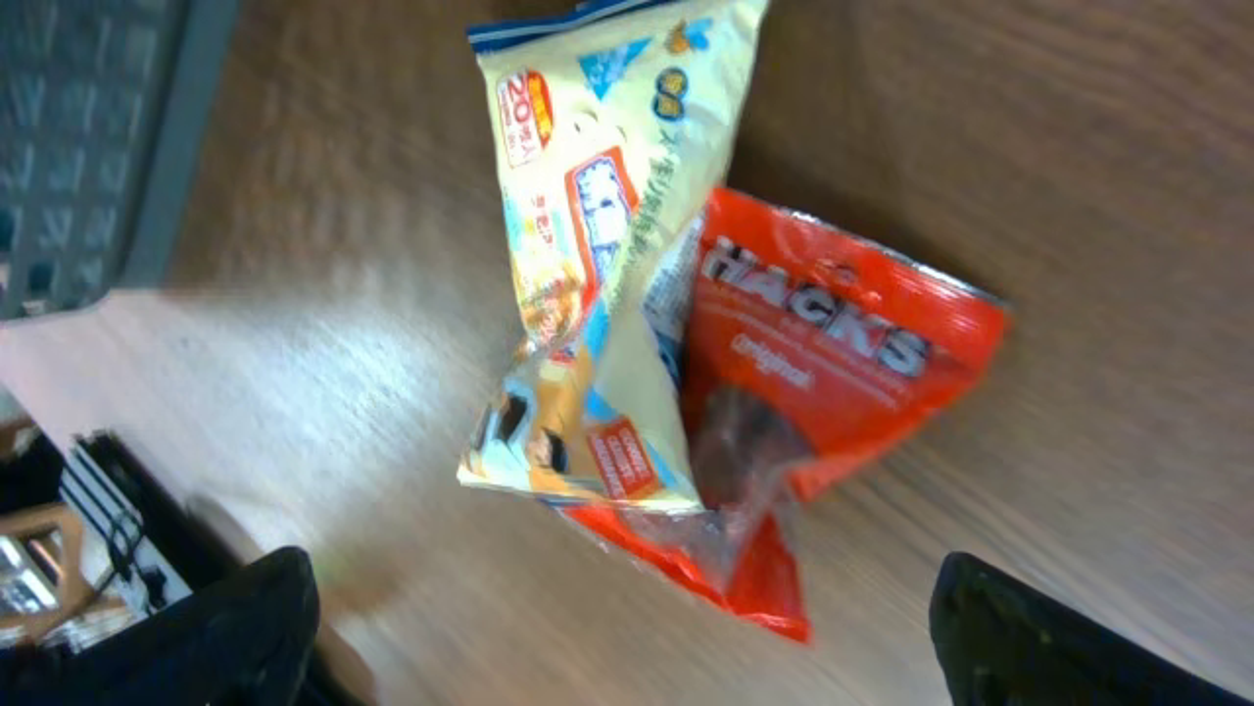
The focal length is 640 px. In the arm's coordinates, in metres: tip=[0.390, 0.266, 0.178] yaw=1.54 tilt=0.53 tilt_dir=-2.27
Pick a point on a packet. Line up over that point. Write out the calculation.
Packet: at (843, 340)
Going straight down, the gripper lands at: (788, 415)
Error right in the image ≈ 0.014 m
Error up in the image ≈ 0.025 m
Image right, in the arm's axes = (cos(yaw), sin(yaw)) = (cos(1.54), sin(1.54)) = (0.031, 1.000)
Image up, in the arm's axes = (-sin(yaw), cos(yaw)) = (-1.000, 0.031)
Move = error right · image right + error up · image up = 0.014 · (0.031, 1.000) + 0.025 · (-1.000, 0.031) = (-0.025, 0.015) m
Goal = tip + move = (0.390, 0.266) + (-0.025, 0.015) = (0.365, 0.281) m
Distance to move = √((-0.025)² + 0.015²) = 0.029 m
Lined up to begin with (within 0.02 m)? 0.029 ≥ 0.02, so no
